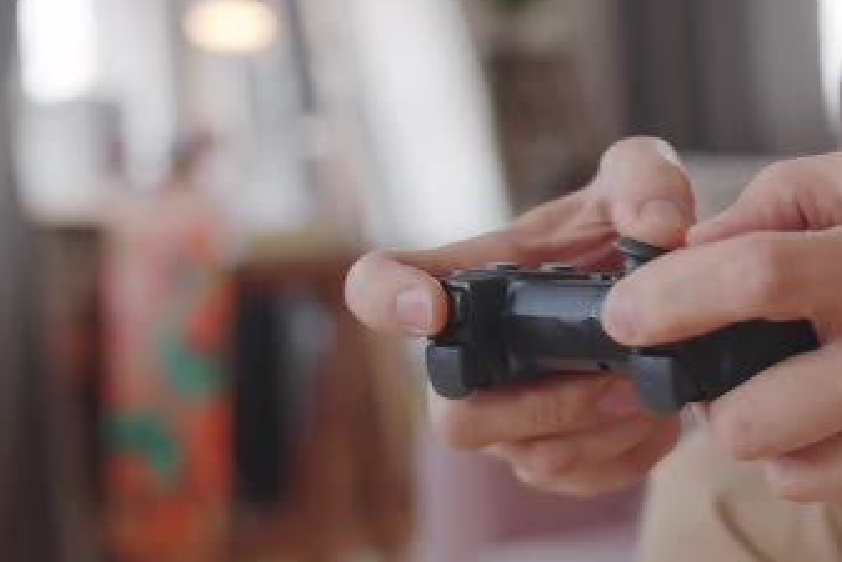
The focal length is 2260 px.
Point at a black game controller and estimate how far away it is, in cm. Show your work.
Pixel: (578, 340)
Endpoints: (448, 320), (808, 350)
Size in pixels = √((808 − 448)² + (350 − 320)²) = 361 px
Actual size ≈ 11.5 cm
Depth = focal length × actual size ÷ size in pixels = 2260 × 11.5 ÷ 361 = 72.0 cm
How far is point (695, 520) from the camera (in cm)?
86.9
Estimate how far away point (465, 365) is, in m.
0.740
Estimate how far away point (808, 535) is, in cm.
84.9
